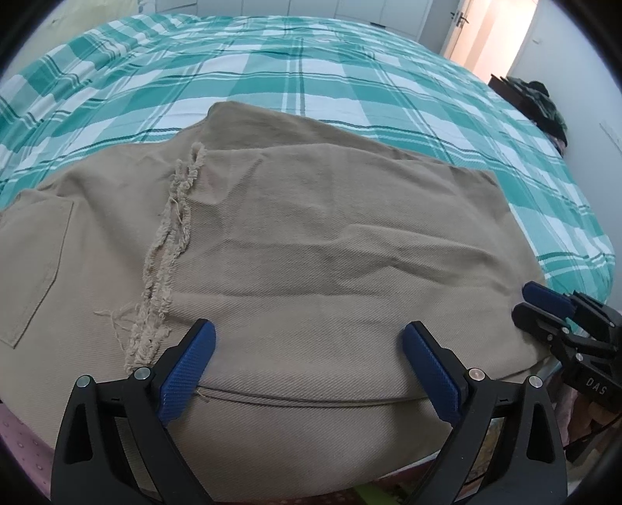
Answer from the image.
Estimate depth: pixel (491, 303).
1) 23 cm
2) 12 cm
3) 87 cm
4) 44 cm
-> 2)
How far does the camera sit from pixel (240, 171)?
1) 109 cm
2) 29 cm
3) 15 cm
4) 56 cm
-> 3)
Distance of pixel (440, 99) from the lens?
1) 125 cm
2) 35 cm
3) 66 cm
4) 18 cm
-> 2)
